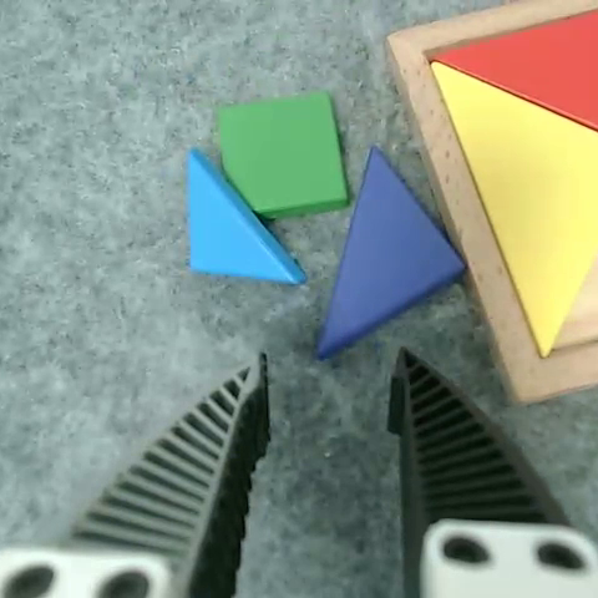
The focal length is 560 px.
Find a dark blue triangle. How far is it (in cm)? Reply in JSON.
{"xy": [398, 261], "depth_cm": 15.8}
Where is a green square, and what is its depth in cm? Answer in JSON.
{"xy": [282, 152], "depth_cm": 17.0}
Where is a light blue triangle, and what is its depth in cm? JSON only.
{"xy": [232, 243], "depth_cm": 16.1}
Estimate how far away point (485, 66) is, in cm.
17.6
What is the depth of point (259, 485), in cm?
14.9
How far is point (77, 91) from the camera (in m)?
0.194
